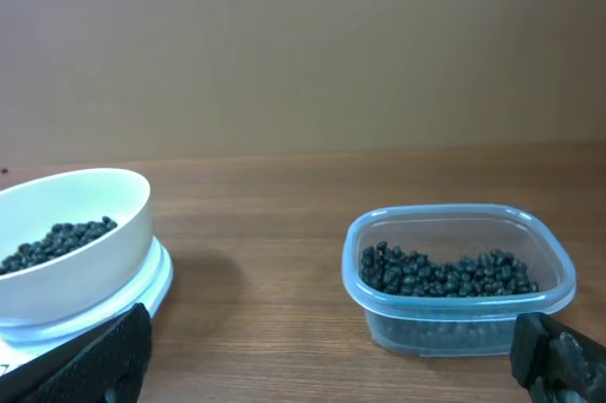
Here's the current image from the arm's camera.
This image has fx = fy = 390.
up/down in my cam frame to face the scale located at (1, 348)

Down

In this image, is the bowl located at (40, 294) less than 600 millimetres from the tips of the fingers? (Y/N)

Y

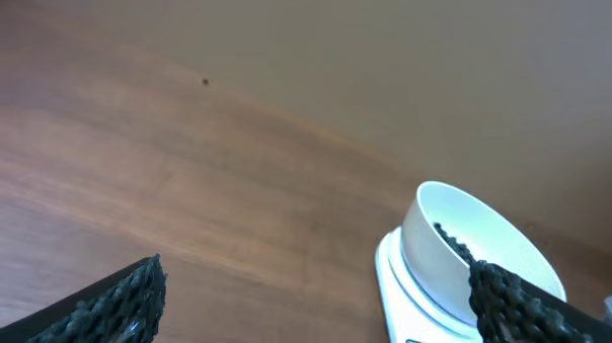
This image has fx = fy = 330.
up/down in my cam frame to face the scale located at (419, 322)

Down

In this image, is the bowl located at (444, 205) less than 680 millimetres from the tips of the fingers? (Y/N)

Y

